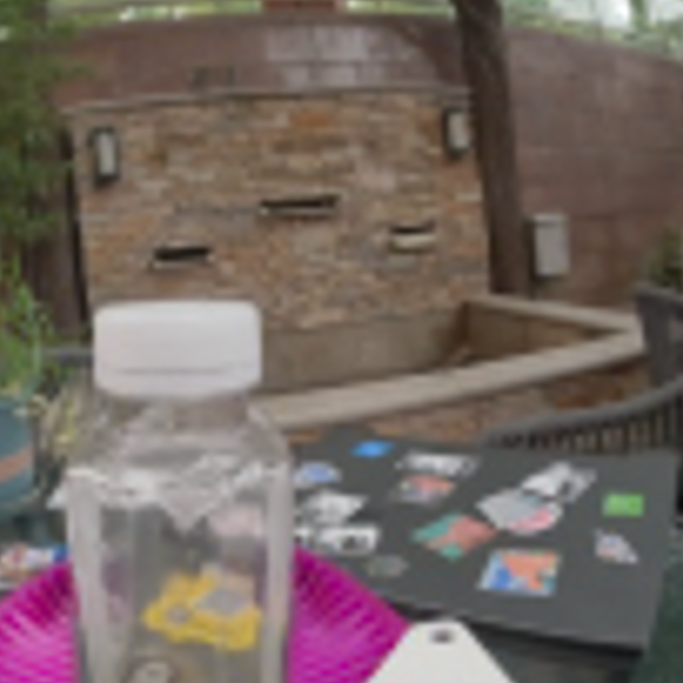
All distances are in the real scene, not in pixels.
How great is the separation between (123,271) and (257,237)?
29.47 inches

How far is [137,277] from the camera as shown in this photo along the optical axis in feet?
9.735

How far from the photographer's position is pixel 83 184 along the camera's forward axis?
9.133ft

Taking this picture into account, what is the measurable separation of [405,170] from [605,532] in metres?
3.158

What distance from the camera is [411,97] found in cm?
325.8

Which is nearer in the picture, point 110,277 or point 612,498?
point 612,498

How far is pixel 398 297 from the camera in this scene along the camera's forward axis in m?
3.422

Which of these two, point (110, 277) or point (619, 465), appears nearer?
point (619, 465)

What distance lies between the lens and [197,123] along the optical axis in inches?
114.79

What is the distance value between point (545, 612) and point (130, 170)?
302.3 cm

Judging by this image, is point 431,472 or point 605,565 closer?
point 605,565

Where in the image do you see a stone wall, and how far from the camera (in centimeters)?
(277, 204), 311.5 centimeters

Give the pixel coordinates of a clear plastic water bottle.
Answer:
(177, 545)

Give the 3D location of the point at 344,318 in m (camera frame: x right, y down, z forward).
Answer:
(0.025, -0.132, 3.343)

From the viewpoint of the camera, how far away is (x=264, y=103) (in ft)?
9.877

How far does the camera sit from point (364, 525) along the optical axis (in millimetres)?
408

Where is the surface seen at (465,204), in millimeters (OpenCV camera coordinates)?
(783, -808, 3447)

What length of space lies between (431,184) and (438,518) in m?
3.173

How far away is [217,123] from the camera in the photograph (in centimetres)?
294.8
